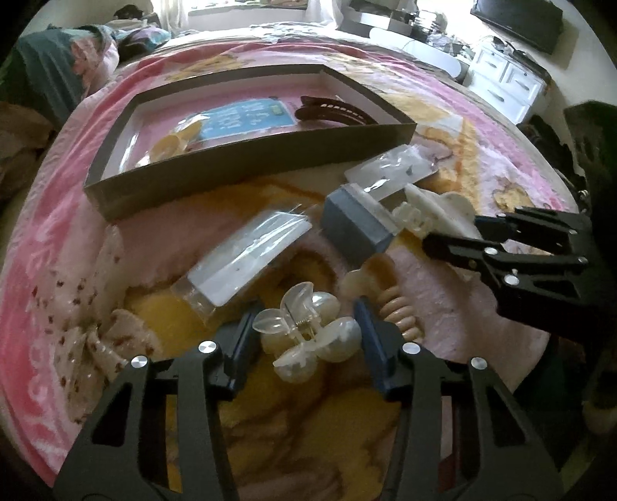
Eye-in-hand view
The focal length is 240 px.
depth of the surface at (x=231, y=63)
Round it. 40 cm
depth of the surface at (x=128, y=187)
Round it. 13 cm
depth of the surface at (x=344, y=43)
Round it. 64 cm
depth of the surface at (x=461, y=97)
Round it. 49 cm
